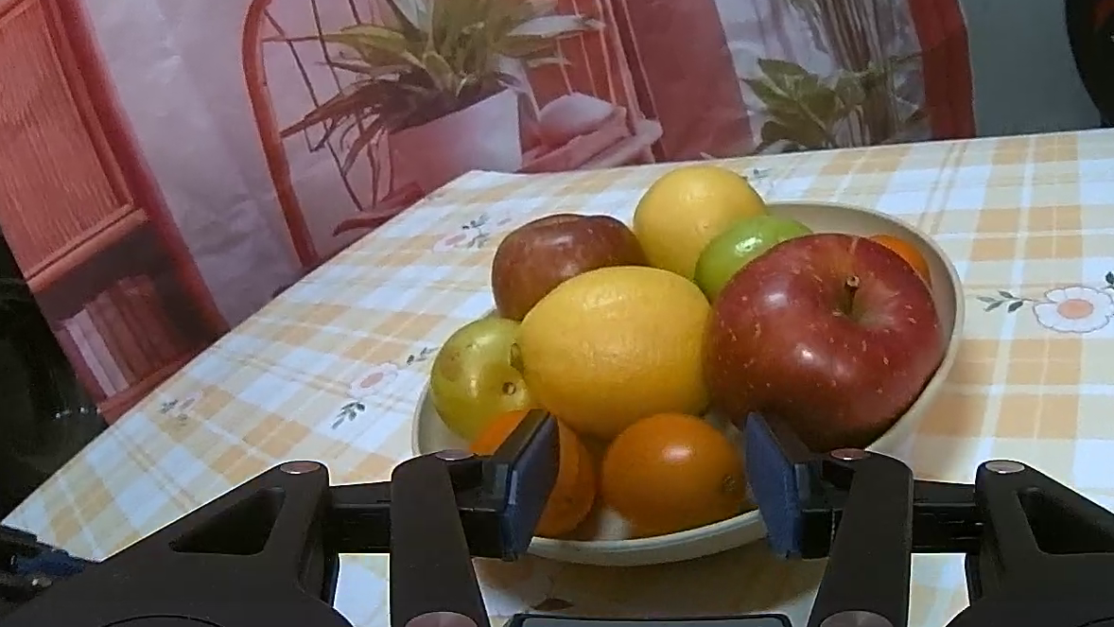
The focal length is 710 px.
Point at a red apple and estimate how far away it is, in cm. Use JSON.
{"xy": [822, 337], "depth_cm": 16.9}
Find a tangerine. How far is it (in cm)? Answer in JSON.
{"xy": [575, 495], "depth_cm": 18.8}
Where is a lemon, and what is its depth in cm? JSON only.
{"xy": [612, 345], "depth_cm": 20.5}
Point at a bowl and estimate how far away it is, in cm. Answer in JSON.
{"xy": [606, 549], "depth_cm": 16.0}
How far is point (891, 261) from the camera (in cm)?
18.5
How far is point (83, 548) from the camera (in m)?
0.261
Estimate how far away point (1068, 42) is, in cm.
127.9
